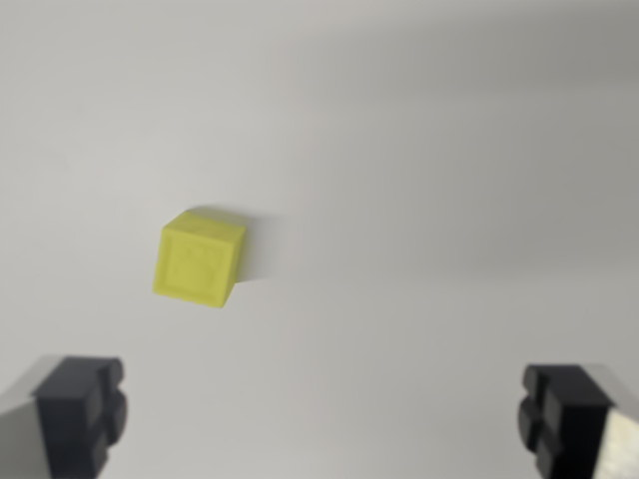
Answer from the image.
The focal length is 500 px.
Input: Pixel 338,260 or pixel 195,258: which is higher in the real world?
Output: Pixel 195,258 is higher.
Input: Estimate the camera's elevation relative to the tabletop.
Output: It's 40.8 cm up.
